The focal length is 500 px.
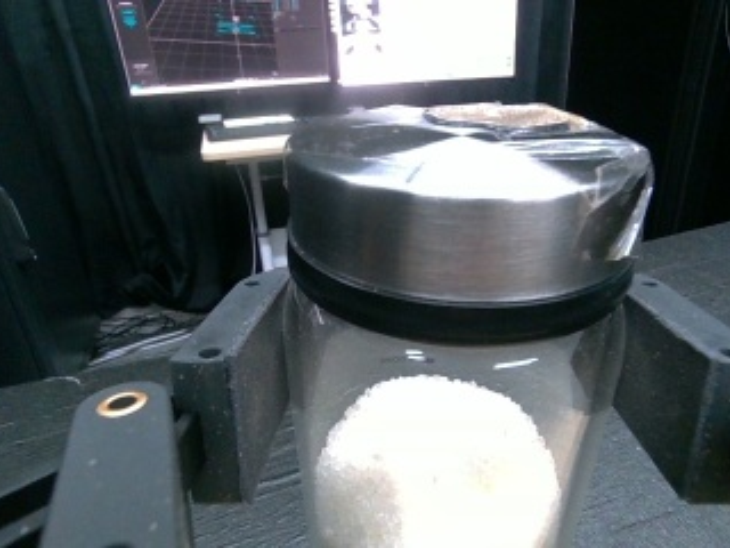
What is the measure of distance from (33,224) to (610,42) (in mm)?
1598

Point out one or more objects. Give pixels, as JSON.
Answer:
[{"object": "brushed steel lid", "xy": [464, 297]}]

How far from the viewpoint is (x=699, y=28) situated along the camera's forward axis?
3.662ft

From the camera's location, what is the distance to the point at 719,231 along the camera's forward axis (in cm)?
35.1

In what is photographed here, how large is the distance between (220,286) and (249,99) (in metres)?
0.725

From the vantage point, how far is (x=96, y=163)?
5.840 ft

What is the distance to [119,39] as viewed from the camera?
4.851 feet

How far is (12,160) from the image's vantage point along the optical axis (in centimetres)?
139.0

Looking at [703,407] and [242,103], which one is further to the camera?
[242,103]

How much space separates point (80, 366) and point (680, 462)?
185.1 cm

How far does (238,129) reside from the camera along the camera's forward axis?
5.149 feet

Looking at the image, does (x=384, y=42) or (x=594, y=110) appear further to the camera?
(x=384, y=42)

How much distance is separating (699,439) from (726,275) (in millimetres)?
278

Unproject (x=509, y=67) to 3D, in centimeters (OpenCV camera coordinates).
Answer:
(53.0, -75.4, 176.8)

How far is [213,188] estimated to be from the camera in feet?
6.104

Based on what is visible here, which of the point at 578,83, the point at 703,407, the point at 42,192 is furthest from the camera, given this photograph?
the point at 42,192

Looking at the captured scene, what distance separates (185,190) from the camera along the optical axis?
6.040ft

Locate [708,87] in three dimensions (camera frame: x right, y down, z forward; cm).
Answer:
(81.8, -44.4, 112.3)
